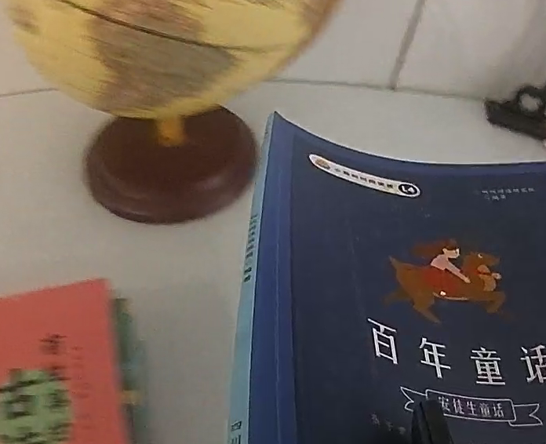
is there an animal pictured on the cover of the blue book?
yes, there's a brown animal with someone riding it on the cover.

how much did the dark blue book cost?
i can't tell the price of the book from the photo.

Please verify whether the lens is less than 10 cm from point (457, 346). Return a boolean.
false

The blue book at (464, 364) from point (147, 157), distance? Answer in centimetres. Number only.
28

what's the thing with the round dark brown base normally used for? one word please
geography

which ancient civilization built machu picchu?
the inca

